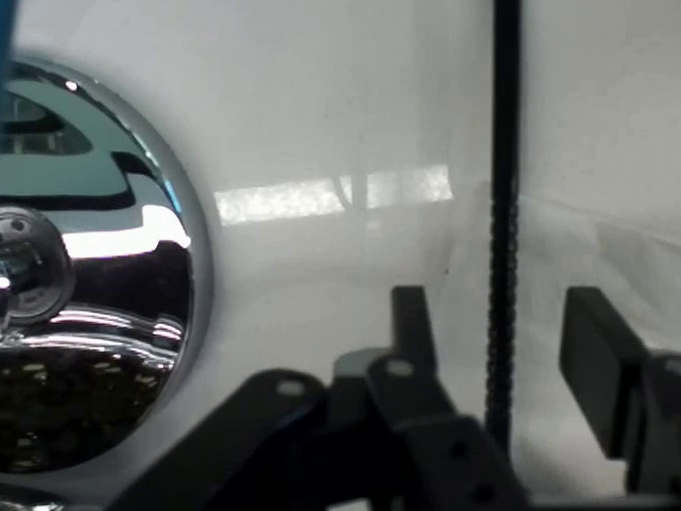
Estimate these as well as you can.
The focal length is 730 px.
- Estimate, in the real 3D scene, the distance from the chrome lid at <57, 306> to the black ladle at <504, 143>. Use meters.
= 0.141
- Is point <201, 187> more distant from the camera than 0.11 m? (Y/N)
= Y
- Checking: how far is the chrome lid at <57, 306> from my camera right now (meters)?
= 0.224
